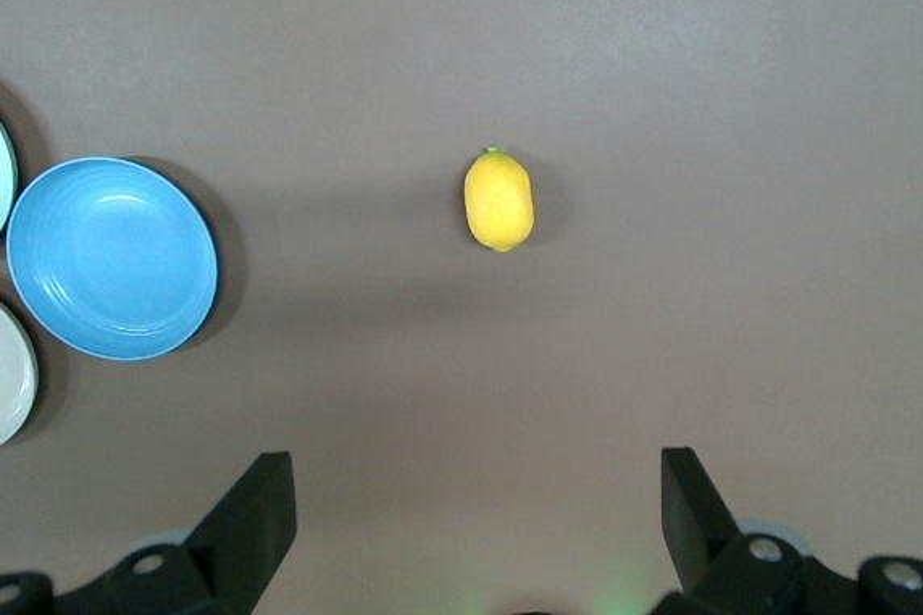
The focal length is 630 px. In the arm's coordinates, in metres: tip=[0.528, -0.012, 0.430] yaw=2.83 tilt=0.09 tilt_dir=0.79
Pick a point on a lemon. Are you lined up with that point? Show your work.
Lemon: at (501, 207)
Where the gripper would land: (522, 210)
Error right in the picture: about -0.018 m
Error up in the picture: about 0.004 m
Picture right, in the arm's axes = (cos(yaw), sin(yaw)) = (cos(2.83), sin(2.83)) = (-0.952, 0.307)
Picture up, in the arm's axes = (-sin(yaw), cos(yaw)) = (-0.307, -0.952)
Move = error right * picture right + error up * picture up = -0.018 * (-0.952, 0.307) + 0.004 * (-0.307, -0.952) = (0.016, -0.009) m
Target = tip + move = (0.528, -0.012) + (0.016, -0.009) = (0.544, -0.021) m
Length of the move = sqrt(0.016^2 + (-0.009)^2) = 0.018 m
Lined up (within 0.02 m)? 0.018 < 0.02, so yes
